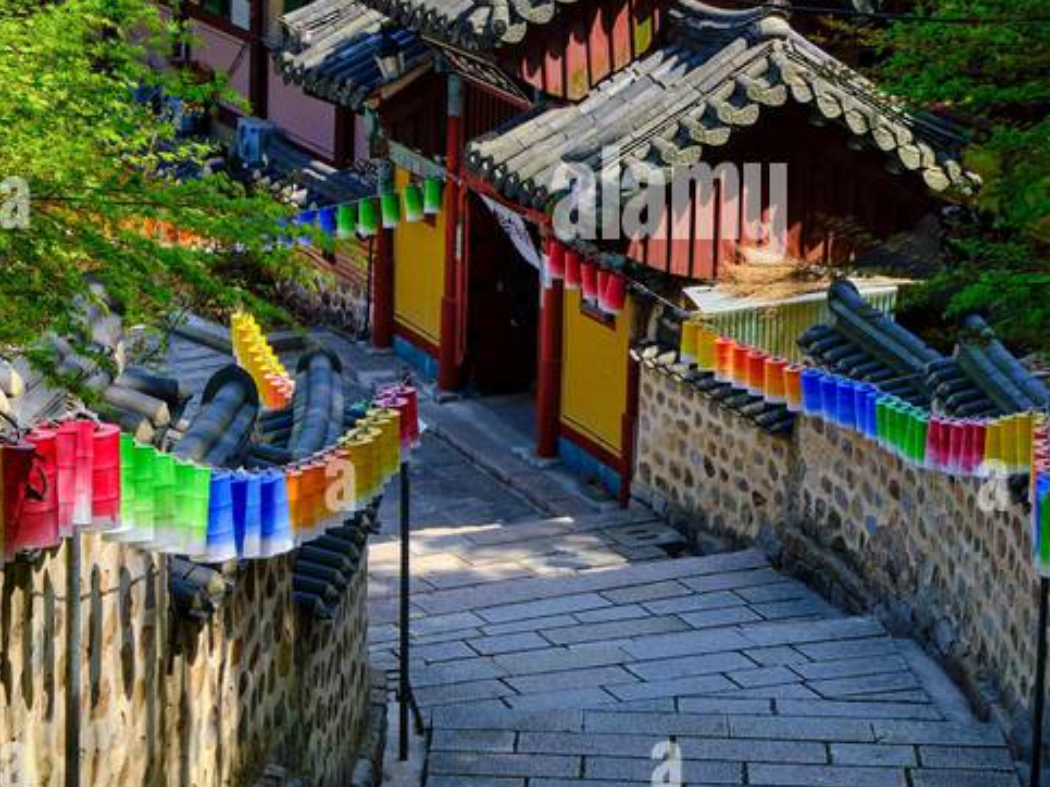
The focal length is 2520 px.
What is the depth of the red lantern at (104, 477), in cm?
751.6
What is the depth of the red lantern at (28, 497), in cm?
699.2
